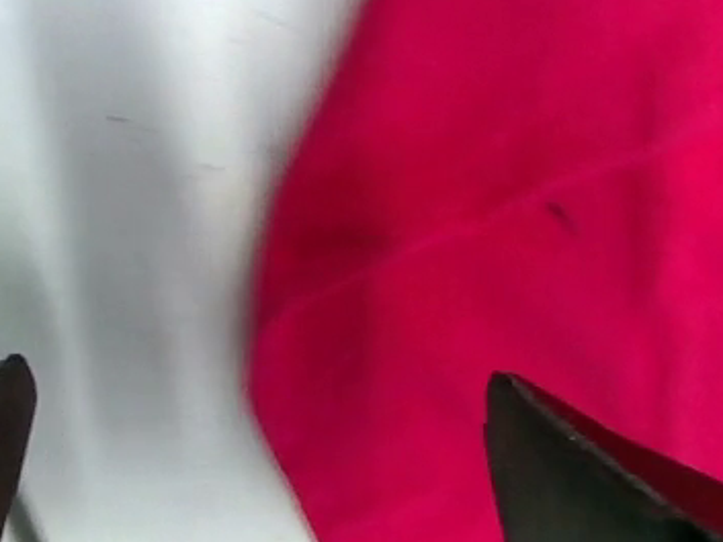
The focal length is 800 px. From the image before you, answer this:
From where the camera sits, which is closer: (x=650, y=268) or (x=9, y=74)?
(x=9, y=74)

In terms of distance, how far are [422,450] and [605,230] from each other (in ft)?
0.280

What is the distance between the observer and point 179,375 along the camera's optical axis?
0.733ft

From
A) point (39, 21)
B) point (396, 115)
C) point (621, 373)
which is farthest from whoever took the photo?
point (621, 373)

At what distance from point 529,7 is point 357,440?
13.0cm

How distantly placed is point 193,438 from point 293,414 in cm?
3.1

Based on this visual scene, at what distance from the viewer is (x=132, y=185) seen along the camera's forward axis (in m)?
0.195

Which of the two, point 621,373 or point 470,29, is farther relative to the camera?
point 621,373

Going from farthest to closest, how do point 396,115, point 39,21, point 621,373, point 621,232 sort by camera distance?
point 621,373
point 621,232
point 396,115
point 39,21

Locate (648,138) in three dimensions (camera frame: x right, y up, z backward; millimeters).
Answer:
(72, 34, -212)

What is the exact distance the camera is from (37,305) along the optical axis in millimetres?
205

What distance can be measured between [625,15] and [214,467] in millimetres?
167

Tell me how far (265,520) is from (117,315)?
8.9 centimetres

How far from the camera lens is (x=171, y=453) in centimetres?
23.6

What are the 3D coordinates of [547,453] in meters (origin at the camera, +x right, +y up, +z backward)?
(0.027, -0.026, -0.118)

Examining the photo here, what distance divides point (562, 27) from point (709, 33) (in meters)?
0.038

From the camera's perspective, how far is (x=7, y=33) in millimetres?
172

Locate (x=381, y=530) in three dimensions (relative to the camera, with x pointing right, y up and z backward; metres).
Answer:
(0.006, -0.085, -0.262)

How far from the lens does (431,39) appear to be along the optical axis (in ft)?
0.621

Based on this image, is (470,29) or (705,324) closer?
(470,29)

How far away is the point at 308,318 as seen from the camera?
21.9cm

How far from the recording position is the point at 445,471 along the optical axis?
0.833 feet

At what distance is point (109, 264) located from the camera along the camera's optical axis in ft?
0.667
